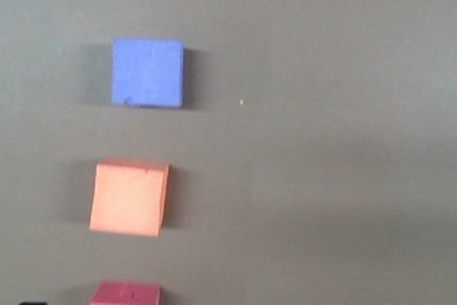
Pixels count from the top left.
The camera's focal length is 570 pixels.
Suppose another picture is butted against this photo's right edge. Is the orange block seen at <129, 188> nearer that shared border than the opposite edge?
No.
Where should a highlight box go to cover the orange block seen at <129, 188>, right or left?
Left.
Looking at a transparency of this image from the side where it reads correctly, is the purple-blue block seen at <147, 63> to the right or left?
Left.
